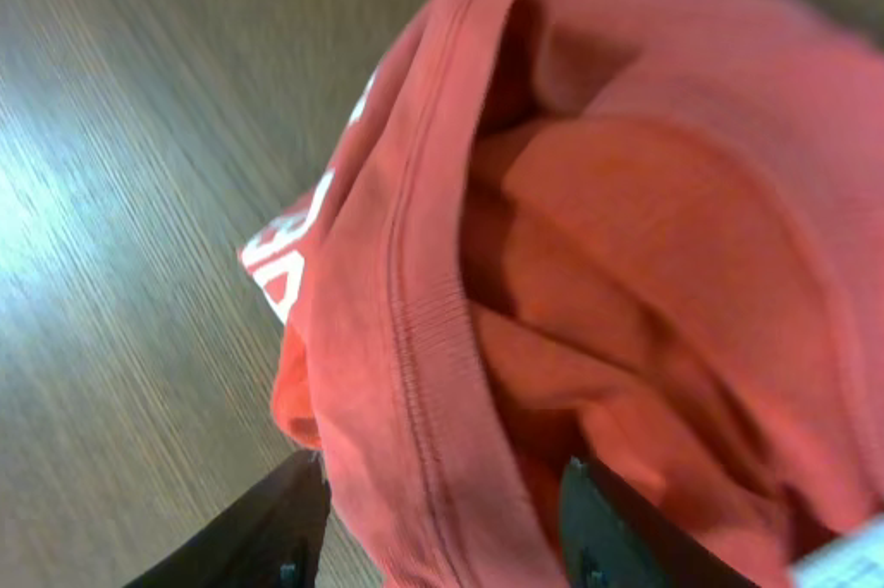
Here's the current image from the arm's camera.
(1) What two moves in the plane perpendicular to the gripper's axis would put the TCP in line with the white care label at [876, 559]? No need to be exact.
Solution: 10cm right / 4cm down
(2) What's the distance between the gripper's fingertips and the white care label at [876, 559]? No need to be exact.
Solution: 10cm
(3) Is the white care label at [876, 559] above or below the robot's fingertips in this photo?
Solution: below
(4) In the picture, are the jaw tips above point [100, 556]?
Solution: yes
